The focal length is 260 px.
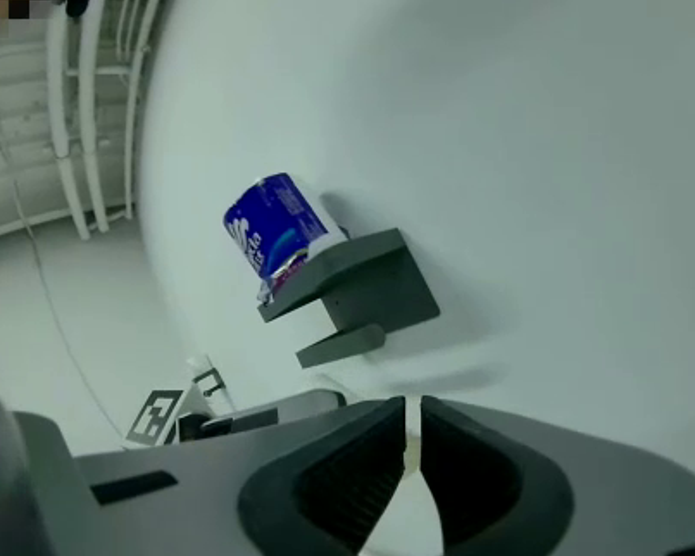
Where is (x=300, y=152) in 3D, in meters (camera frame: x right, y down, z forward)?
(-0.064, -0.159, 0.322)

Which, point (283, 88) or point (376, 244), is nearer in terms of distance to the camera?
point (376, 244)

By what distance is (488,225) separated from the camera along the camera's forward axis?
0.605 ft

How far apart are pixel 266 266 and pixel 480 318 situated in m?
0.205

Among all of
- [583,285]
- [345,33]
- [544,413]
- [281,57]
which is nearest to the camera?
[583,285]

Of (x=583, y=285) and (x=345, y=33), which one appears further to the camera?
(x=345, y=33)

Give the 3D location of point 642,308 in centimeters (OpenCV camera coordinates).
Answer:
(20.6, 2.5, 11.2)

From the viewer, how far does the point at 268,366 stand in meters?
0.614

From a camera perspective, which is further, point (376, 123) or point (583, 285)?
point (376, 123)

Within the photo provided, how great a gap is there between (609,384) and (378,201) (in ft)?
0.898

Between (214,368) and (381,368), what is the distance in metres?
1.027

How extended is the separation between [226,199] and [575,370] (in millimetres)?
615

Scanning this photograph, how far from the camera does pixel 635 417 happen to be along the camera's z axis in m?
0.123

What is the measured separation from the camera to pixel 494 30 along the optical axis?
0.428 ft

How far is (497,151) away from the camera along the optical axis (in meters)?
0.162

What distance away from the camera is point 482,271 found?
20.0cm

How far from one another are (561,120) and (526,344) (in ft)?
0.599

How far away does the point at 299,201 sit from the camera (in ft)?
0.834

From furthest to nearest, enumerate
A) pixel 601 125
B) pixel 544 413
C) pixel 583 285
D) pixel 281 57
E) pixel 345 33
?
pixel 281 57, pixel 345 33, pixel 544 413, pixel 583 285, pixel 601 125

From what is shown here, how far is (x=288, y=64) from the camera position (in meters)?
0.299

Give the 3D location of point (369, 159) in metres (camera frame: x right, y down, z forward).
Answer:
(0.019, -0.119, 0.249)

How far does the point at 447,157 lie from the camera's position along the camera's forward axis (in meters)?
0.193

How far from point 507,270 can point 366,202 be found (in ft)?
0.515
